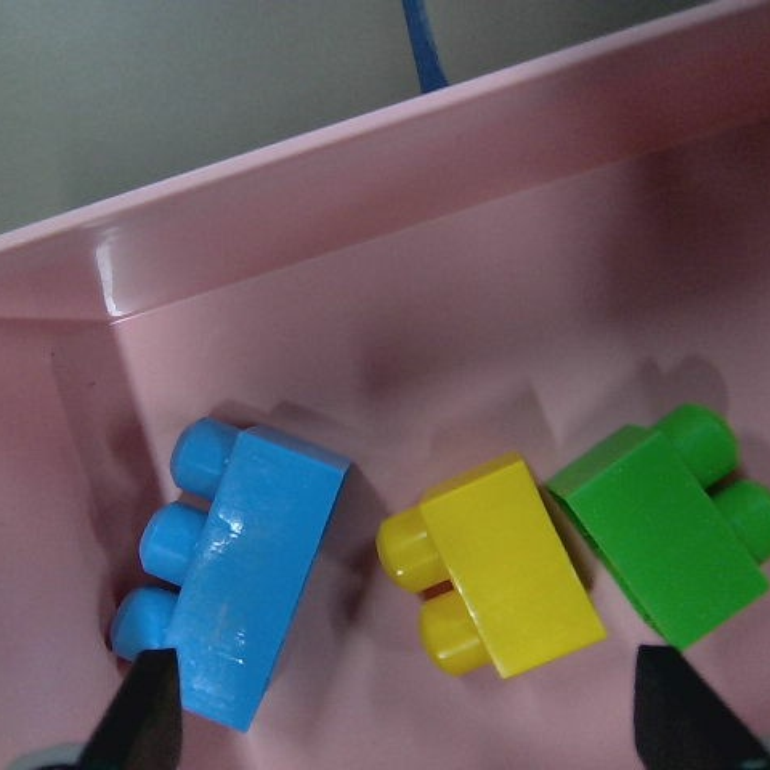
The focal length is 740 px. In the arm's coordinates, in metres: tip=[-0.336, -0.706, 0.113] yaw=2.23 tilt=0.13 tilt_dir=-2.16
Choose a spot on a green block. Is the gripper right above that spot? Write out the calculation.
Green block: at (682, 549)
Where the gripper would land: (404, 562)
Gap right in the picture ~ 0.089 m
Gap up in the picture ~ 0.004 m
Picture right, in the arm's axes = (cos(yaw), sin(yaw)) = (cos(2.23), sin(2.23)) = (-0.612, 0.790)
Picture up, in the arm's axes = (-sin(yaw), cos(yaw)) = (-0.790, -0.612)
Move = gap right * picture right + gap up * picture up = 0.089 * (-0.612, 0.790) + 0.004 * (-0.790, -0.612) = (-0.058, 0.068) m
Target = tip + move = (-0.336, -0.706) + (-0.058, 0.068) = (-0.394, -0.638) m
Length of the move = sqrt((-0.058)**2 + 0.068**2) = 0.089 m
Lined up (within 0.02 m)? 0.089 >= 0.02, so no
